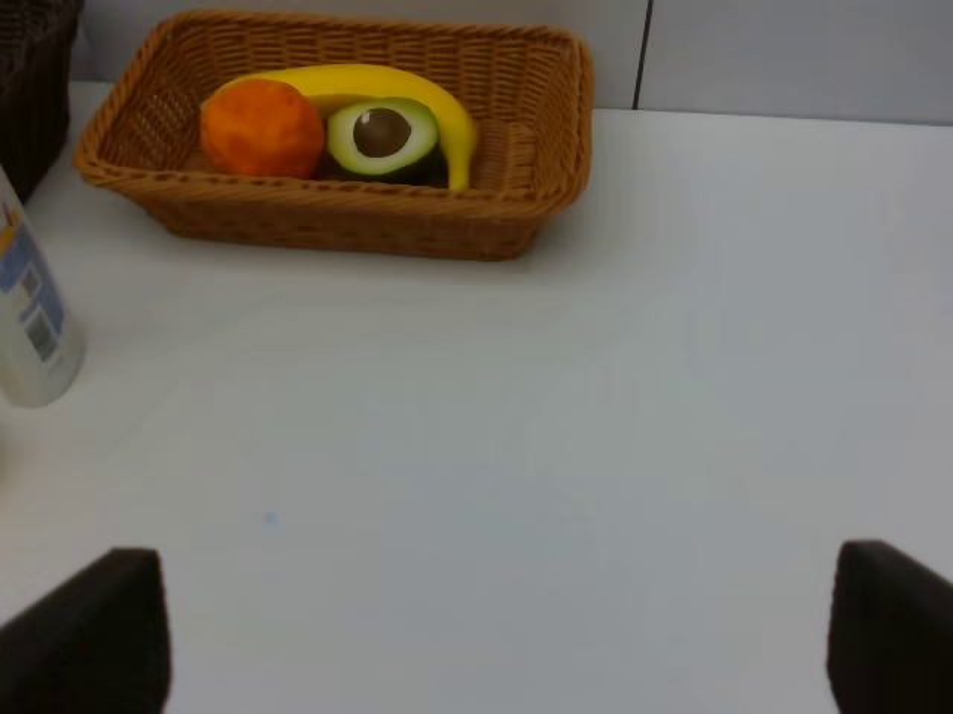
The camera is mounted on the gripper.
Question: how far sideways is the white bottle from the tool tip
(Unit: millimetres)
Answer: Left by 224 millimetres

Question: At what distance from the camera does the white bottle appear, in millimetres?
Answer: About 452 millimetres

